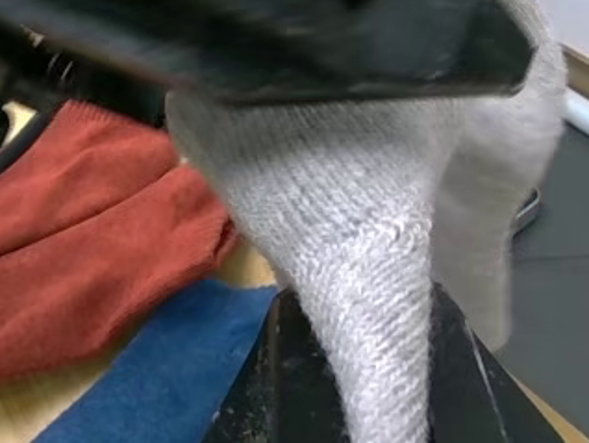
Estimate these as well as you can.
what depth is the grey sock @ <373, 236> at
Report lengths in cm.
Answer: Seen from the camera, the grey sock @ <373, 236> lies at a depth of 7.0 centimetres.
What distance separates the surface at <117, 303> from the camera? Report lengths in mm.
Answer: Looking through the camera, the surface at <117, 303> is about 327 millimetres away.
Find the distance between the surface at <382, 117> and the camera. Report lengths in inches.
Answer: Relative to the camera, the surface at <382, 117> sits at a depth of 3.0 inches.
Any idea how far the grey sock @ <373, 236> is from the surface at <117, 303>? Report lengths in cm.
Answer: As the crow flies, the grey sock @ <373, 236> to the surface at <117, 303> is 27.4 centimetres.
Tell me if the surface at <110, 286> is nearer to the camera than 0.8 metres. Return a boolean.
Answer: true
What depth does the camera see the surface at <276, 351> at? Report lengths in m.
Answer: Seen from the camera, the surface at <276, 351> lies at a depth of 0.069 metres.
